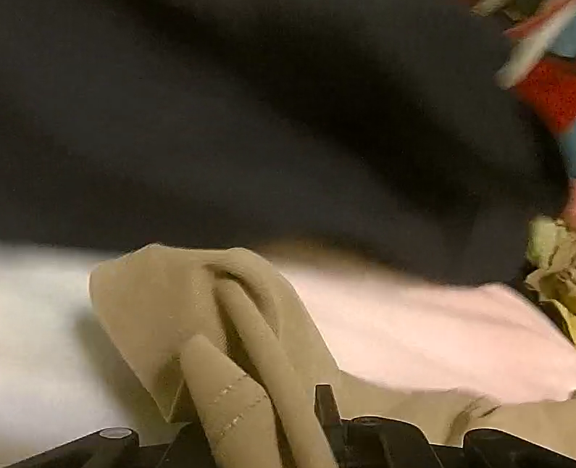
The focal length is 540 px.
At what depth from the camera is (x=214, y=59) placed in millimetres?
195

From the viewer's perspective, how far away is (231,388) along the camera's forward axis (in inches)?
3.96

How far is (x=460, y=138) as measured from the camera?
0.712 ft

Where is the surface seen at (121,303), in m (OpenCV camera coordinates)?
(-0.044, 0.018, 0.136)

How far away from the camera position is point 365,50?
19.5 centimetres

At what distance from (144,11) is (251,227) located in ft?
0.300

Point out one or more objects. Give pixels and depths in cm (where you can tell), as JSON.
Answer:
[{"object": "tan T-shirt", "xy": [238, 341]}, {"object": "blurred dark garment", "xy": [122, 66], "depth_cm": 17.6}]

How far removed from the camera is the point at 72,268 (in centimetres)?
17.0

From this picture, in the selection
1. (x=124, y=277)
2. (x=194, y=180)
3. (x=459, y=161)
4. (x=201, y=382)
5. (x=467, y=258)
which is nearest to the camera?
(x=201, y=382)

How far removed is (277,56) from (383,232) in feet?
0.299

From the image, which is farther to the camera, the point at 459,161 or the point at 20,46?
the point at 459,161

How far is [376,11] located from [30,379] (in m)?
0.175

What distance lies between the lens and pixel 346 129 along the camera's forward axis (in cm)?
21.8

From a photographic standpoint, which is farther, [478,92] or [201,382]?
[478,92]

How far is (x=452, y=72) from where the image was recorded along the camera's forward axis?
0.663ft

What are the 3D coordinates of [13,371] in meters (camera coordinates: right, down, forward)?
(-0.077, 0.037, 0.133)

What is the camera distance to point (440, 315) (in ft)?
0.875

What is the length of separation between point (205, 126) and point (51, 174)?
2.31 inches
